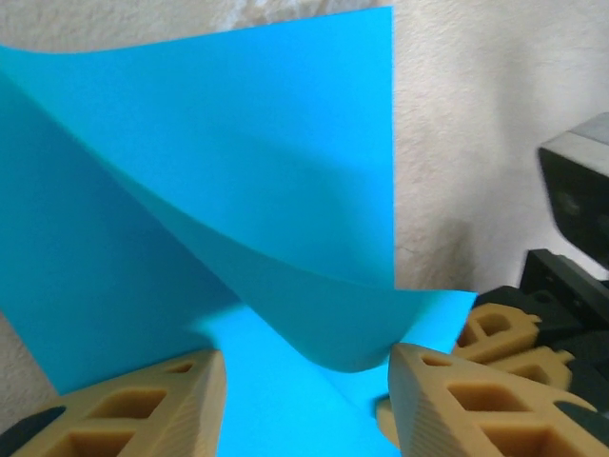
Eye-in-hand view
1. what depth is the surface at [134, 404] at
Report lengths in m. Round it. Leave out the unit.
0.07
2. Can you tell me which is farther away, the surface at [526, 144] or the surface at [282, 406]?
surface at [526, 144]
3. the surface at [591, 377] further than 0.2 m from cam
Answer yes or no.
no
4. From where this photo was taken, how far away is the surface at [219, 182]? Report lengths in m. Round it. Leave out the unit.
0.08
5. Is the surface at [34, 307] less than 0.05 m from the camera? Answer yes or no.
no
6. How much is the distance from the surface at [282, 406] to the surface at [134, 404]? Report lengths in m. Round it. Leave out the unit.
0.06
7. In the actual world, the surface at [522, 324] is how far from the surface at [219, 182]? Report lengths in m. Round it. Leave out the unit.
0.12
